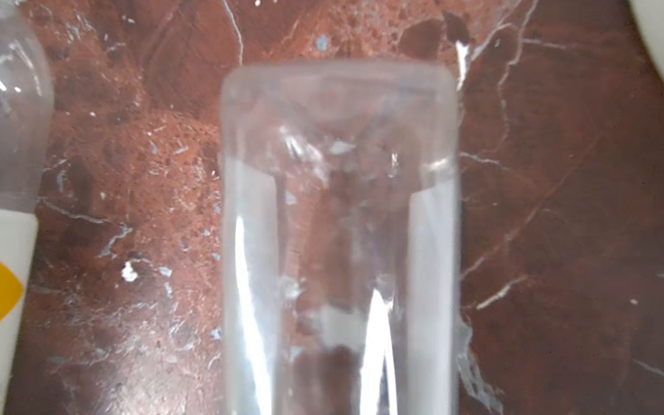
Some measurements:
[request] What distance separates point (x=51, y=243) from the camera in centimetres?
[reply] 14.4
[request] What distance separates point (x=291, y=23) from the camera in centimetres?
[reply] 14.9
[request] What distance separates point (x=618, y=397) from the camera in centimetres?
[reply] 14.0
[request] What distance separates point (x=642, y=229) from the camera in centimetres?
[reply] 14.4
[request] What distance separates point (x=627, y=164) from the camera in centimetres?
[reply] 14.5
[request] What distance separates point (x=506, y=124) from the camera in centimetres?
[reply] 14.6
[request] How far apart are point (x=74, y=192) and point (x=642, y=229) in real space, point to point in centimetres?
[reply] 20.0
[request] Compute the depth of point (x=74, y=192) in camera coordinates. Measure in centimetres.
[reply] 14.5
